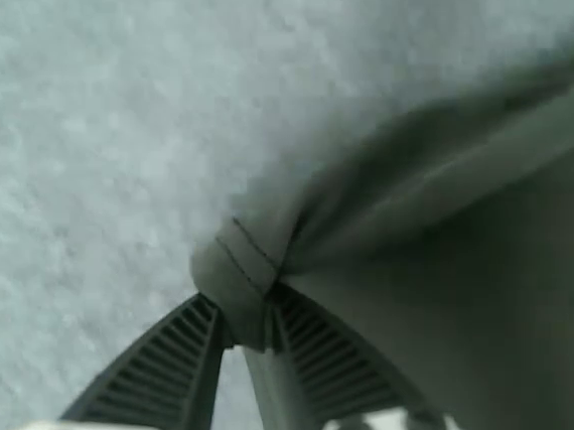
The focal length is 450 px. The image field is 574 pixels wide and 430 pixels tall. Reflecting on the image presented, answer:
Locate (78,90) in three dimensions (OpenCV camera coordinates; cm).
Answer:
(-8.9, -5.3, 19.1)

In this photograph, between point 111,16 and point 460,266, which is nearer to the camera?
point 460,266

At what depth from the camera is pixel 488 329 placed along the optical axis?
15.6 cm

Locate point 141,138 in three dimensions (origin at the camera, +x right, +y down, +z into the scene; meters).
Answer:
(-0.059, -0.031, 0.183)

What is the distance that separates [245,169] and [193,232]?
3.1cm

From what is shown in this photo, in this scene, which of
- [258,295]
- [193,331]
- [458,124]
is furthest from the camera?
[458,124]

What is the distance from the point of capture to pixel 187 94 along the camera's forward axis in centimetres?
18.1

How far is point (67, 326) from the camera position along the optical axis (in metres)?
0.18

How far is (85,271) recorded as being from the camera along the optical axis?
0.18m

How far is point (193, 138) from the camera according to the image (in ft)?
0.59

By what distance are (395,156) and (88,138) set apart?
0.409 ft

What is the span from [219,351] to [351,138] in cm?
8.8

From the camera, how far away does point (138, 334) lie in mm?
175

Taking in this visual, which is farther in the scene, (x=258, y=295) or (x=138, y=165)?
(x=138, y=165)

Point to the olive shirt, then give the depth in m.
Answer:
(250, 261), 0.142 m

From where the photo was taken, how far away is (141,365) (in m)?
0.09

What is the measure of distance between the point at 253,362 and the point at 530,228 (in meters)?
0.10

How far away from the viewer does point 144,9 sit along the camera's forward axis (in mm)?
190
